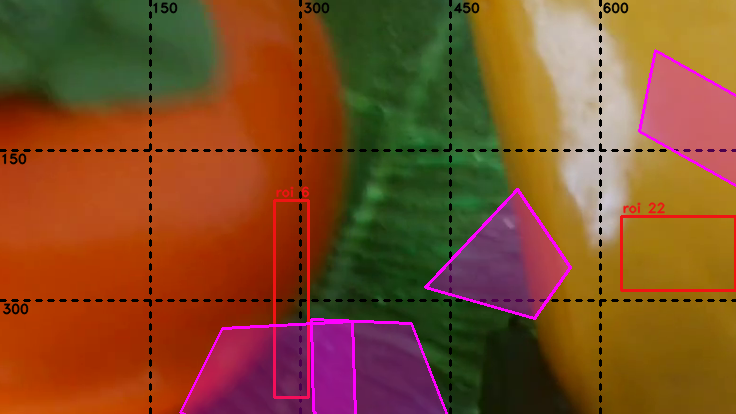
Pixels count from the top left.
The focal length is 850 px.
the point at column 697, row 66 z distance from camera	84 millimeters
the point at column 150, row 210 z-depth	82 millimeters
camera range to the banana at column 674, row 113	85 millimeters
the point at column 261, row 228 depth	90 millimeters
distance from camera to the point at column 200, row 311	88 millimeters
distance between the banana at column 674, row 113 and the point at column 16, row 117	63 millimeters
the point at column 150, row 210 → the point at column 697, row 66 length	54 millimeters
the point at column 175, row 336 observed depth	88 millimeters
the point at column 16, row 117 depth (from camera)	80 millimeters
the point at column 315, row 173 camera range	96 millimeters
